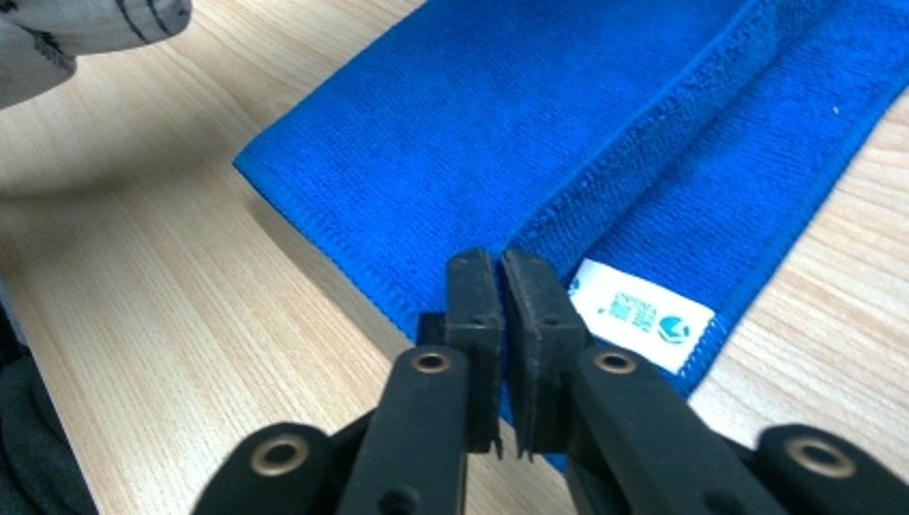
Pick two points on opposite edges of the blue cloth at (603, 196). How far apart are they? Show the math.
True size ≈ 17.7 cm
Endpoints: (264, 196), (822, 196)
Apparent size = 822 - 264 = 558 px
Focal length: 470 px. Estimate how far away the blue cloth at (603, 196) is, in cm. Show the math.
Distance = focal length · true size / apparent size = 470 · 17.7 / 558 = 14.9 cm
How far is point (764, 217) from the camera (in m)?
0.133
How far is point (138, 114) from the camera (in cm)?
22.0
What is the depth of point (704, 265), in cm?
13.0
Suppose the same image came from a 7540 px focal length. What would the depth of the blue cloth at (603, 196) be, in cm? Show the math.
Distance = focal length · true size / apparent size = 7540 · 17.7 / 558 = 239.2 cm
